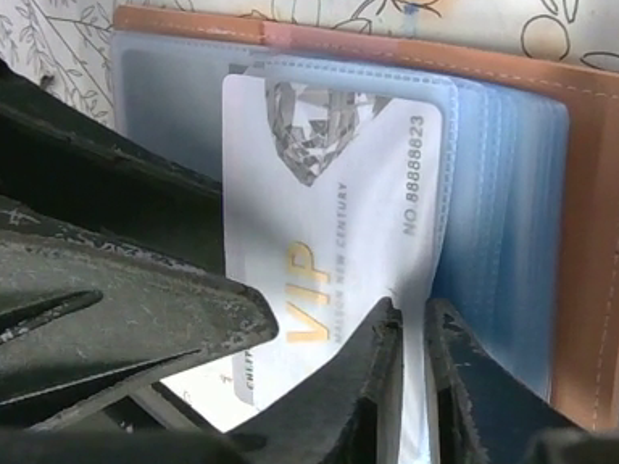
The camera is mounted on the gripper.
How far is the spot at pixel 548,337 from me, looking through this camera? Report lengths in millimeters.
The spot at pixel 548,337 sits about 130 millimeters away.
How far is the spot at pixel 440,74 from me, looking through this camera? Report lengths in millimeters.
The spot at pixel 440,74 sits about 135 millimeters away.
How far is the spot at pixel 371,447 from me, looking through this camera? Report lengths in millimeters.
The spot at pixel 371,447 sits about 95 millimeters away.
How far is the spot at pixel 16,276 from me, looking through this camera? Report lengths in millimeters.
The spot at pixel 16,276 sits about 147 millimeters away.
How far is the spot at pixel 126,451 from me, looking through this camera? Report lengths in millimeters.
The spot at pixel 126,451 sits about 35 millimeters away.
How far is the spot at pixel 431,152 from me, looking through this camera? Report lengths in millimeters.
The spot at pixel 431,152 sits about 136 millimeters away.
